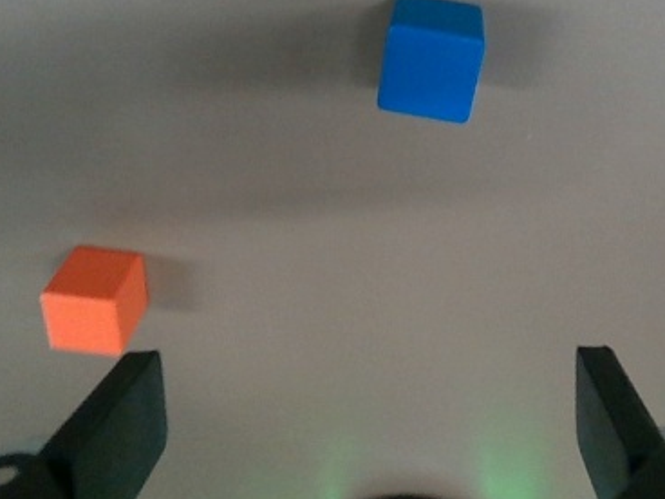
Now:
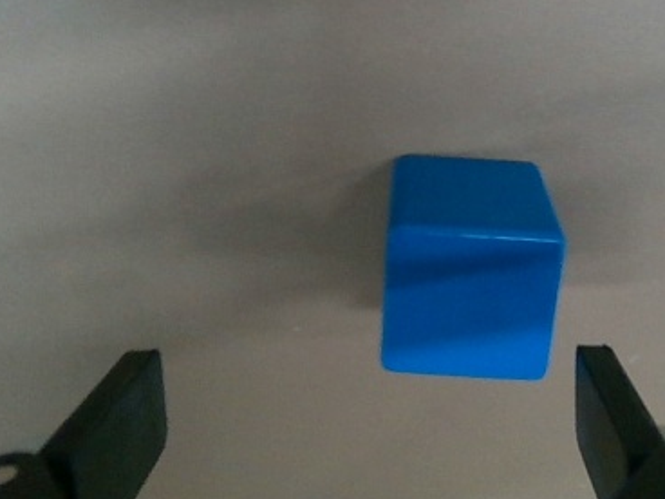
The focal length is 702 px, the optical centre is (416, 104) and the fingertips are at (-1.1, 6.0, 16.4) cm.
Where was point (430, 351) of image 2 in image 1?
[407, 99]
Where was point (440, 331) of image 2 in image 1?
[411, 88]
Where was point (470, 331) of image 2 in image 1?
[429, 90]
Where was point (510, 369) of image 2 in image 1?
[449, 115]
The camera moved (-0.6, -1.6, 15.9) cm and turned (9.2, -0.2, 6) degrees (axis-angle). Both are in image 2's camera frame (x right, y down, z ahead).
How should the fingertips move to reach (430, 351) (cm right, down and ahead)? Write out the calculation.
In image 1: (407, 99)
Lens distortion: small
With the camera's turn undone = (407, 99) rotated by (-9.2, 0.2, -6) degrees = (415, 213)
Disparity in y = 213 - 351 = -138 px
Pixels from centre = 213 - 104 = 109 px
Depth = (focal length * move down - pixels from centre * move ahead) / disparity = (702 * (-1.6) - 109 * 15.9) / (-138) = (-1123.2 - 1733.1) / (-138) = -2856.3 / (-138) = 20.7 cm
Right of the camera = (x - centre x) * depth / focal length = (430 - 416) * 20.7 / 702 = 0.4 cm
Down from the camera = (y - centre y) * depth / focal length = (351 - 104) * 20.7 / 702 = 7.3 cm
From the fingertips = (right, down, depth) - fingertips = (0.4, 7.3, 20.7) - (-1.1, 6.0, 16.4) = (1.5, 1.3, 4.3) cm
If I closed now, would that point be between the fingertips? no
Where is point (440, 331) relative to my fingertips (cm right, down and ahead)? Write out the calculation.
In image 1: (411, 88)
Lens distortion: small
With the camera's turn undone = (411, 88) rotated by (-9.2, 0.2, -6) degrees = (418, 202)
Disparity in y = 202 - 331 = -129 px
Pixels from centre = 202 - 104 = 98 px
Depth = (focal length * move down - pixels from centre * move ahead) / disparity = (702 * (-1.6) - 98 * 15.9) / (-129) = (-1123.2 - 1558.2) / (-129) = -2681.4 / (-129) = 20.8 cm
Right of the camera = (x - centre x) * depth / focal length = (440 - 416) * 20.8 / 702 = 0.7 cm
Down from the camera = (y - centre y) * depth / focal length = (331 - 104) * 20.8 / 702 = 6.7 cm
From the fingertips = (right, down, depth) - fingertips = (0.7, 6.7, 20.8) - (-1.1, 6.0, 16.4) = (1.8, 0.7, 4.4) cm
If I closed now, would that point be between the fingertips? no
